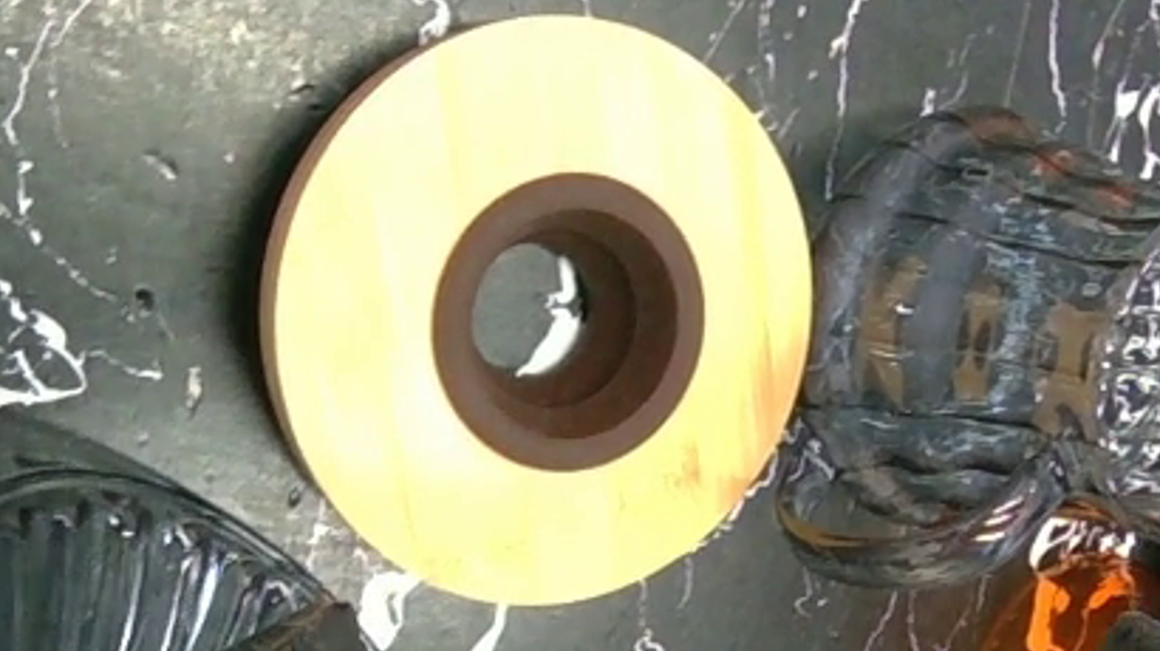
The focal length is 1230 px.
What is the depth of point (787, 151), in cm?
29.9
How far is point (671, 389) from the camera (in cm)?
26.6
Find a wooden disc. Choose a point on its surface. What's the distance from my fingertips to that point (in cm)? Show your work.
Where the fingertips would meet: at (725, 622), depth ≈ 14.9 cm
Wooden disc: at (553, 137), depth ≈ 23.7 cm
Forward = object depth − fingertip depth = 23.7 − 14.9 = 8.8 cm
Right of the fingertips ≈ -3.5 cm
Down from the fingertips ≈ -8.3 cm
Distance = √(forward² + right² + down²) = √(8.8² + (-3.5)² + (-8.3)²) = 12.6 cm
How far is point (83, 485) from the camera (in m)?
0.22
